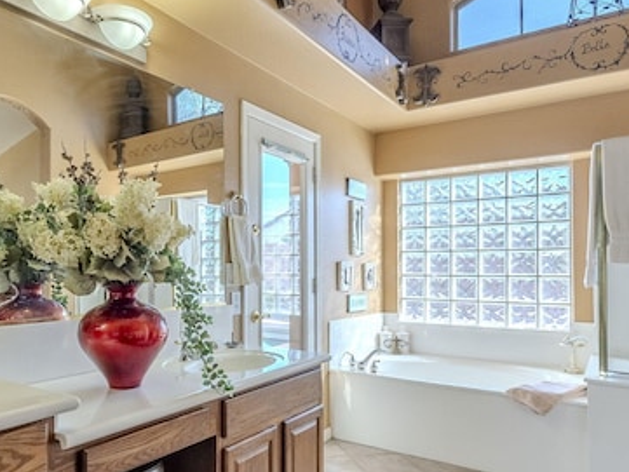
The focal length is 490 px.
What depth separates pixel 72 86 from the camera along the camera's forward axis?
5.79ft

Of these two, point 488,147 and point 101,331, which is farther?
point 488,147

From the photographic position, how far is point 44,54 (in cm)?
167

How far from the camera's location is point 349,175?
13.0 feet

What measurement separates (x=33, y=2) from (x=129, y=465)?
159 centimetres

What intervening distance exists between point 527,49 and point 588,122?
0.69 m

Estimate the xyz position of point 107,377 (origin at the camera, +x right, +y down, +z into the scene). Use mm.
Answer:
(-675, 459, 1482)

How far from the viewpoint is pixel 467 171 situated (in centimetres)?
435

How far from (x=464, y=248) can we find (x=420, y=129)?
1060 mm

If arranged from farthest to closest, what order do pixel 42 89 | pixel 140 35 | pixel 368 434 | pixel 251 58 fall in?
1. pixel 368 434
2. pixel 251 58
3. pixel 140 35
4. pixel 42 89

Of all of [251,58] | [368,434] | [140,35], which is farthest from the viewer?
[368,434]

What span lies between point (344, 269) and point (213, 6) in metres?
2.15

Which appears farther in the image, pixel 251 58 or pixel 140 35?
pixel 251 58

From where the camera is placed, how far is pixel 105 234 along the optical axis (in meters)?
1.36

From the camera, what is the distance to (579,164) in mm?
4013

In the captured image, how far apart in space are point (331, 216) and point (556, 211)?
1.76 metres

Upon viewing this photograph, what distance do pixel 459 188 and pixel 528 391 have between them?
1.86 metres

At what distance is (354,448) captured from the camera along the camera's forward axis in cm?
352

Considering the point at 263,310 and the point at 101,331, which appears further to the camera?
the point at 263,310

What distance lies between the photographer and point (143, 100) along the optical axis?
6.75ft

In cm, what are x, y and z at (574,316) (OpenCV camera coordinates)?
(187, 61, 401)

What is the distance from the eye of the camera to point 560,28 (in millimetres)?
3425

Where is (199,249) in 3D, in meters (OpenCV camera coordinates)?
(-0.58, 0.07, 2.37)
